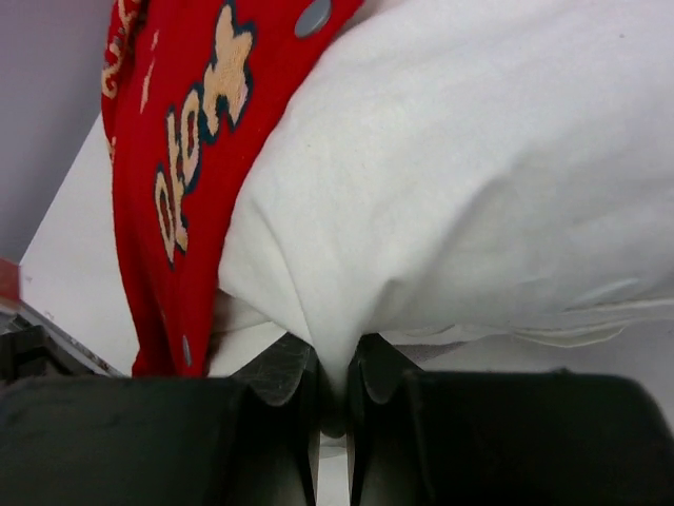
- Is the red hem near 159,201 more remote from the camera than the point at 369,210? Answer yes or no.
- Yes
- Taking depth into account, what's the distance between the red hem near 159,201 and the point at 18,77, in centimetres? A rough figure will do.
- Estimated: 51cm.
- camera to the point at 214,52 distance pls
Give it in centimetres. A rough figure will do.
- Estimated at 14cm.
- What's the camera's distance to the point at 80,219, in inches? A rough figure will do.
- Around 22in.
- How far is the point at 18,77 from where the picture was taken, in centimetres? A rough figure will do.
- About 52cm.
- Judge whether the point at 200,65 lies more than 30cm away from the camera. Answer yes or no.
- No
